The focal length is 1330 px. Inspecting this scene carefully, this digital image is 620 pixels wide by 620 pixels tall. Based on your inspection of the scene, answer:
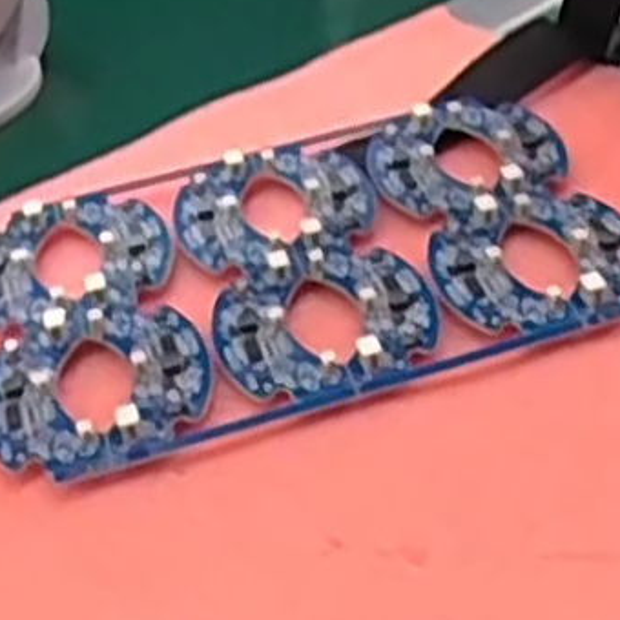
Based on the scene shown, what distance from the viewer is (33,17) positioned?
0.592 m

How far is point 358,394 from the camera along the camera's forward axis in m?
0.379

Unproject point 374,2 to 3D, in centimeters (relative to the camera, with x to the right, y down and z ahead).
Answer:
(5.7, -27.1, 117.1)

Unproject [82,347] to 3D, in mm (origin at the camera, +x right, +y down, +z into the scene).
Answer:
(-69, 11, 417)

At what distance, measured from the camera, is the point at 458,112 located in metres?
0.481

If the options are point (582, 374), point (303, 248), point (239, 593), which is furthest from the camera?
point (303, 248)

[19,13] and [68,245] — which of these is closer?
[68,245]

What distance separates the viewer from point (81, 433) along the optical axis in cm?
37.7

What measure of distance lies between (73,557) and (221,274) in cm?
11.4

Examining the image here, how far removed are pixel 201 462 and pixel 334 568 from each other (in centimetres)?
5.3

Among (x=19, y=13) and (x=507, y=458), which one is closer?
(x=507, y=458)

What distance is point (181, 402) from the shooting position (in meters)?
0.385

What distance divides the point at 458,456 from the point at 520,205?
10.9 cm

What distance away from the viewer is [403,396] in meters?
0.377

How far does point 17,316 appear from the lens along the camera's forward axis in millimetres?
428

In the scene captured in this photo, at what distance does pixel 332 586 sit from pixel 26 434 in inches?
4.12

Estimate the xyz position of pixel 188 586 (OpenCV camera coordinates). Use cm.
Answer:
(-3.0, 6.9, 34.0)

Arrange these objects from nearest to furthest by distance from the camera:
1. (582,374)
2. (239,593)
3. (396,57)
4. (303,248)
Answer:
1. (239,593)
2. (582,374)
3. (303,248)
4. (396,57)

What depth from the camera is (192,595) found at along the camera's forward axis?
0.337m

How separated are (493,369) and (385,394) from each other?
32 mm

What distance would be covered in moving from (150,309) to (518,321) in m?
0.116

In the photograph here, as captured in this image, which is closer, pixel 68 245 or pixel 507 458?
pixel 507 458

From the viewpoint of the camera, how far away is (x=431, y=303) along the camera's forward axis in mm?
404
